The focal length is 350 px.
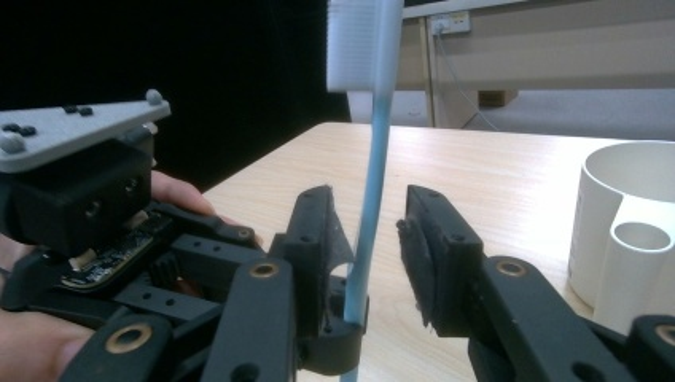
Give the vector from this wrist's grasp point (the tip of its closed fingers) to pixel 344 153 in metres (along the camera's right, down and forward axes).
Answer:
(0.004, -0.068, 0.423)

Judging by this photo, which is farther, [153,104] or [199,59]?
[199,59]

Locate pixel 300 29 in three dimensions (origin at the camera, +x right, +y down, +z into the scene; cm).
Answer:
(-14.2, -64.0, 135.3)

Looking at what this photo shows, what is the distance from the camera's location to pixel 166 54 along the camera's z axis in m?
1.09

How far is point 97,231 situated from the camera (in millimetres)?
137

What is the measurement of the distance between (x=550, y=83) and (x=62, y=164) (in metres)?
1.63

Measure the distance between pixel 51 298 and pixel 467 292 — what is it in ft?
0.47

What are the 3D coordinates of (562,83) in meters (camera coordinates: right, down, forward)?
(0.890, -0.427, 1.346)

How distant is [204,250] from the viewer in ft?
0.51

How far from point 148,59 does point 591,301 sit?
120.1 centimetres

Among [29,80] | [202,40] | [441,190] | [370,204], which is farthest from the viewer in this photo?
[202,40]

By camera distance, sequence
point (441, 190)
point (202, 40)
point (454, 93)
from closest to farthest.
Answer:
point (441, 190)
point (202, 40)
point (454, 93)

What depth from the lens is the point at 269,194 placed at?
18.60 inches

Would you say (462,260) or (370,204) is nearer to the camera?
(462,260)

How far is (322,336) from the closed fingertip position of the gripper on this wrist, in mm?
43

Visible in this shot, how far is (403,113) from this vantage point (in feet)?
7.78

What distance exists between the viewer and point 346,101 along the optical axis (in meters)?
1.42

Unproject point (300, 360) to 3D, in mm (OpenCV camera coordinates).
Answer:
(-13, 60, 123)

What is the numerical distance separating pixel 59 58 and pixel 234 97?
1.792 feet

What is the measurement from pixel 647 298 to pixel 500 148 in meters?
0.31

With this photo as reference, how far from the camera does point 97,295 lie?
0.13 m

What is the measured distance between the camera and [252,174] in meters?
0.54

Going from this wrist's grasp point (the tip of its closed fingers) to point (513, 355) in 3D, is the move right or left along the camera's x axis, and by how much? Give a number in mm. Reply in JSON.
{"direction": "right", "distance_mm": 20}

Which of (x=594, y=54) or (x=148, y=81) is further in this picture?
(x=594, y=54)

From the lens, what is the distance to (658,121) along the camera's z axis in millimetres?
1604

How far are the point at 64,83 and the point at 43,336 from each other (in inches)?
40.82

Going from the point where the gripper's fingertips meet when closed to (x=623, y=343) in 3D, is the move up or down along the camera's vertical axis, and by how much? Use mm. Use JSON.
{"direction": "down", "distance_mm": 18}
